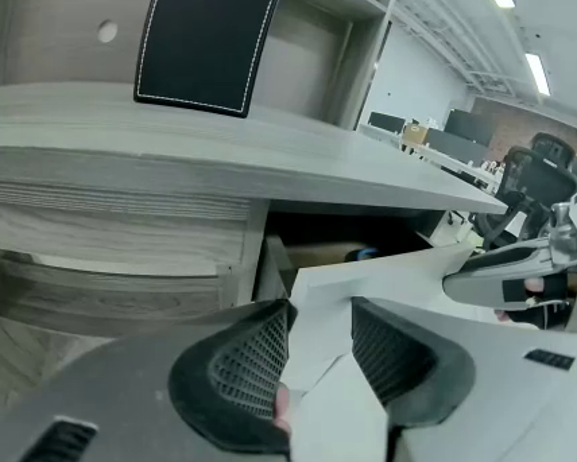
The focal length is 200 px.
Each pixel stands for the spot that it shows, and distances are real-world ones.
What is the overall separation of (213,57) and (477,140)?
100.80 inches

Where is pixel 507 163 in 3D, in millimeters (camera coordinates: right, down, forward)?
(1366, -386, 800)

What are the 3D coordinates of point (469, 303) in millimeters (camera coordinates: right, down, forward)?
(149, 68, 131)

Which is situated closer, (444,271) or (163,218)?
(163,218)

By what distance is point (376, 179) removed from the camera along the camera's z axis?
0.08 m

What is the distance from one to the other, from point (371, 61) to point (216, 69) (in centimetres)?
37.5

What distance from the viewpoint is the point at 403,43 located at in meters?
2.30

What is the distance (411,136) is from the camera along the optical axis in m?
2.13

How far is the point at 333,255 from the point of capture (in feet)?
0.72

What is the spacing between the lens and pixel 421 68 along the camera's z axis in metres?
2.60

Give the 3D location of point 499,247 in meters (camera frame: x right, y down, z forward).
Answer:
(1.345, 0.155, 0.917)

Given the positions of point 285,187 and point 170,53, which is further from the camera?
point 170,53

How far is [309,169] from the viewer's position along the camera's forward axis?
0.07 metres

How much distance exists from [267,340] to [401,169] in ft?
0.46

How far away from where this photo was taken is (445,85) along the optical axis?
2.86 meters

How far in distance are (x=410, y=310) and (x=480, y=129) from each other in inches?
101.42

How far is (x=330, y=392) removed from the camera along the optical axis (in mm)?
565

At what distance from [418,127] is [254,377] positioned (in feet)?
9.44

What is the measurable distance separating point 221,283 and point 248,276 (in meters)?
0.02

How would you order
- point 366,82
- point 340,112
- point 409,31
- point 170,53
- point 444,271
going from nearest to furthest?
1. point 170,53
2. point 444,271
3. point 366,82
4. point 340,112
5. point 409,31

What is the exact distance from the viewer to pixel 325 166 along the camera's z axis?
0.08 meters

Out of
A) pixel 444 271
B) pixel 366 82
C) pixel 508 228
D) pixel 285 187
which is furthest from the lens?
pixel 508 228

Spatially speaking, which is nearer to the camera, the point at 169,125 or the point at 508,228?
the point at 169,125
